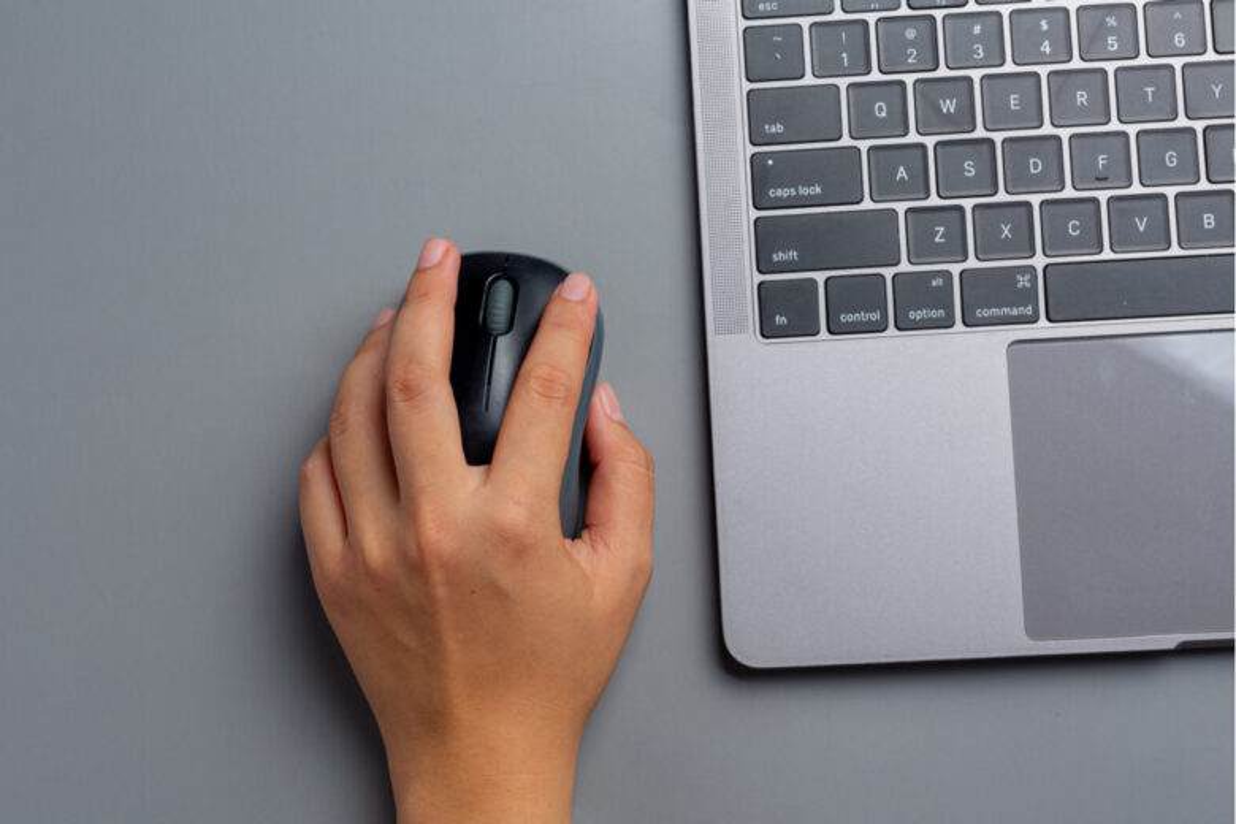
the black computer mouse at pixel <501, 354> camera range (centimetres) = 42
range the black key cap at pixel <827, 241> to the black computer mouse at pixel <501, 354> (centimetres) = 10
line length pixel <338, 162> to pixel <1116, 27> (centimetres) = 23
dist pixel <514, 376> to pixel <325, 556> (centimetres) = 7
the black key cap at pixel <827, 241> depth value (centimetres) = 45
